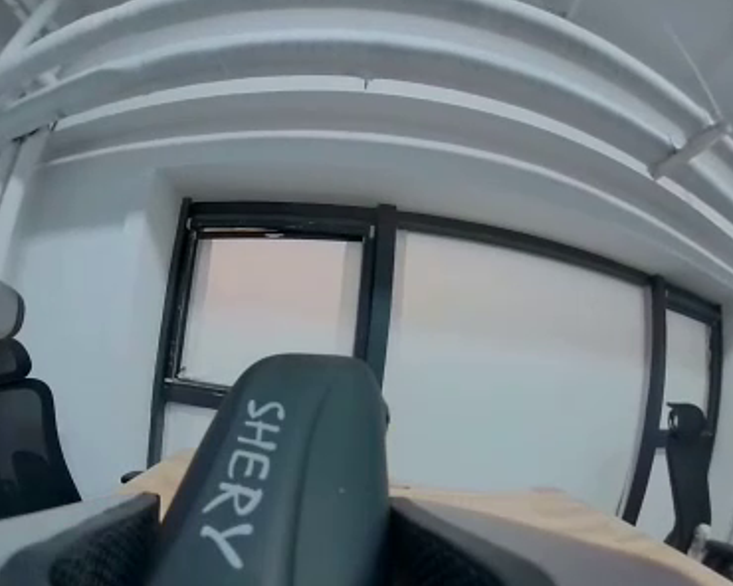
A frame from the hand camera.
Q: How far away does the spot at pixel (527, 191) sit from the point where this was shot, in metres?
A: 1.220 m
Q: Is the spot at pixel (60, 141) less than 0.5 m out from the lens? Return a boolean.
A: false
